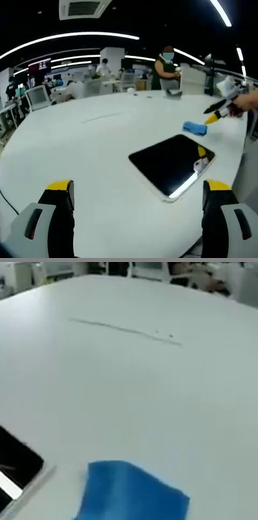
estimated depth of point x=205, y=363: 387mm
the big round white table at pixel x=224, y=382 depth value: 343mm
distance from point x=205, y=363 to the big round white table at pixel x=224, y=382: 57mm
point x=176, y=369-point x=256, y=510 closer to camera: point x=256, y=510
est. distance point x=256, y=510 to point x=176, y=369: 241mm
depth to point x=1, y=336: 484mm
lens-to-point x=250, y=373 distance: 376mm
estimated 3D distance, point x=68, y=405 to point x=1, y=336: 335mm
